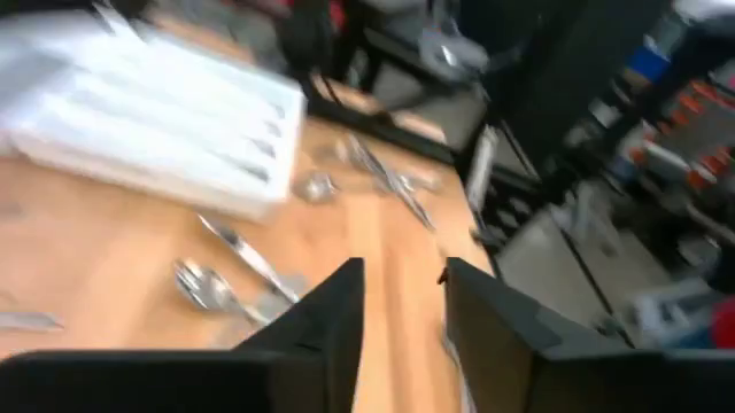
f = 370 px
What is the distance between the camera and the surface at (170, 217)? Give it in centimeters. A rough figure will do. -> Its depth is about 40 centimeters.
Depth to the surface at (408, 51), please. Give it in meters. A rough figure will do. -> Its depth is about 1.05 meters.
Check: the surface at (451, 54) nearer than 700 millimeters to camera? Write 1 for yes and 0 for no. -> 0
